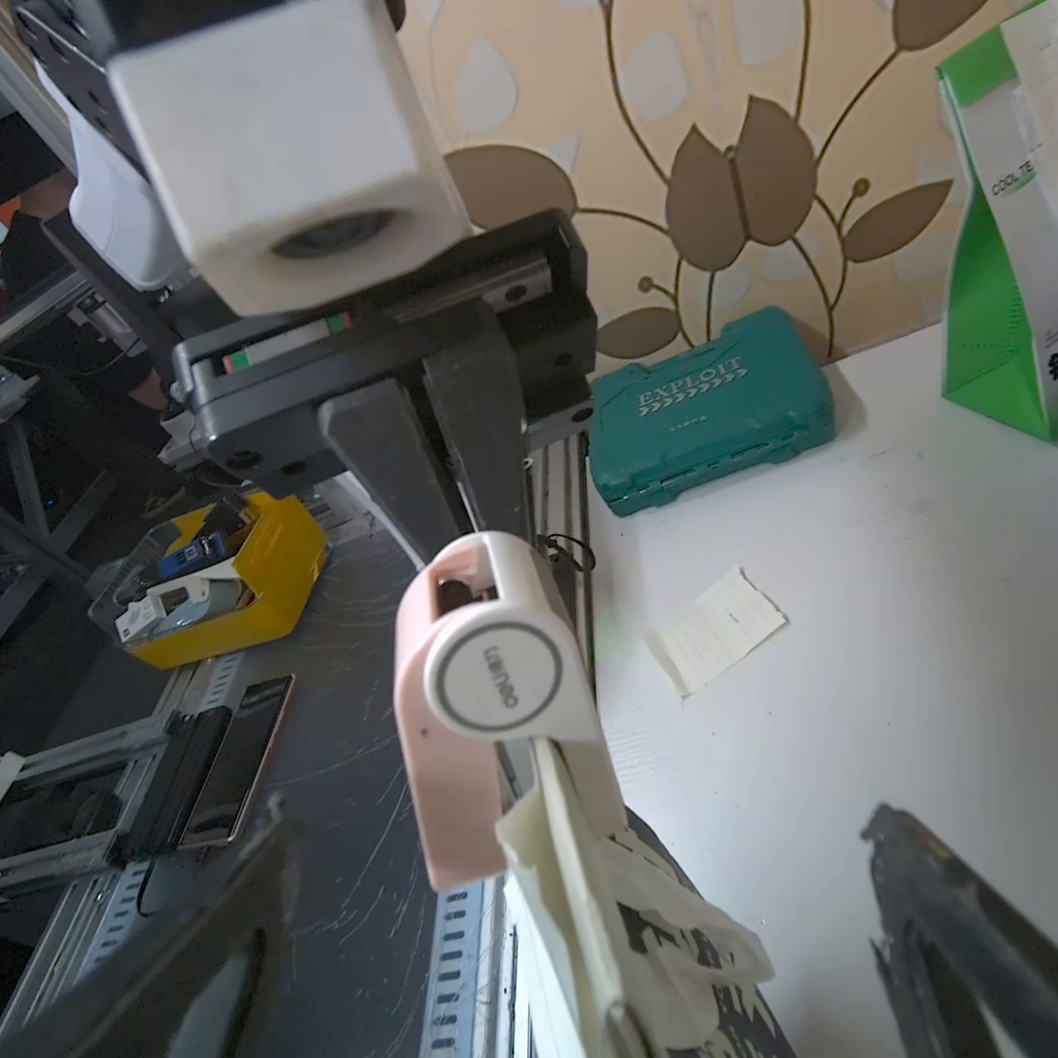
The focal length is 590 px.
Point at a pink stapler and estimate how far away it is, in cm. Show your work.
Pixel: (491, 677)
Endpoints: (398, 727), (589, 677)
Apparent span = √((589 − 398)² + (727 − 677)²) = 197 px
Actual span ≈ 3.4 cm
Distance from the camera = focal length × actual span / apparent span = 590 × 3.4 / 197 = 10.2 cm
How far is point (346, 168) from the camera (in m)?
0.077
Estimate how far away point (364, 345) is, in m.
0.151
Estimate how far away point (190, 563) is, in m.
0.758
